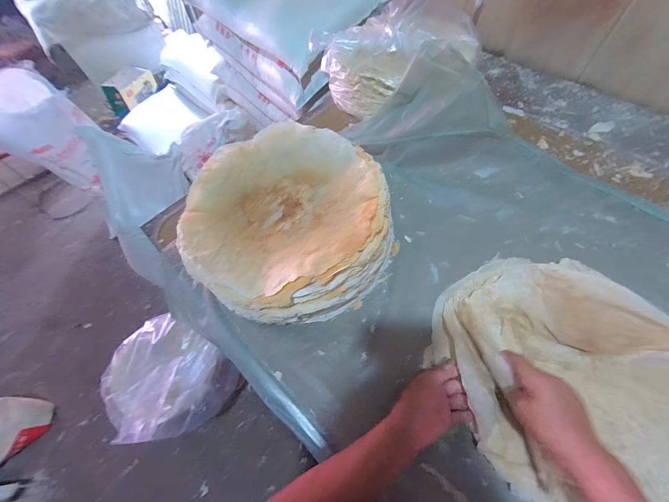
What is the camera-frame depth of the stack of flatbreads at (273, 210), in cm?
52.5
